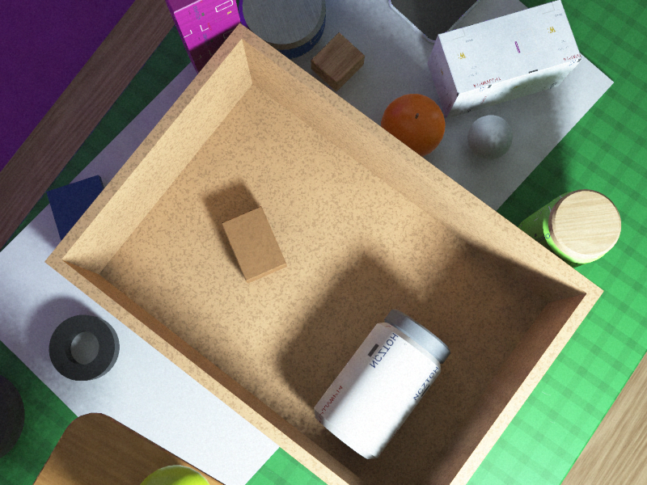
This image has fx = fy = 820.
Could you estimate how far the block at [337, 61] is from the camera in cm? Format: JSON
=> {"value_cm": 80.1}
Using depth, how far is the jar at [382, 384] from the block at [337, 61] in cm? Format: JSON
=> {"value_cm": 31.4}
Distance of the box at [254, 244] from the lens in cm? Format: JSON
=> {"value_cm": 77.5}
60 cm — is the spot at [221, 170] closer than that to the camera? Format: JSON
=> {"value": false}
What distance is the jar at [382, 384] from the camera at in cm? Format: JSON
=> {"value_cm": 71.0}
Estimate how far from the lens the spot at [408, 136] is. In cm, please. Format: JSON
=> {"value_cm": 76.5}
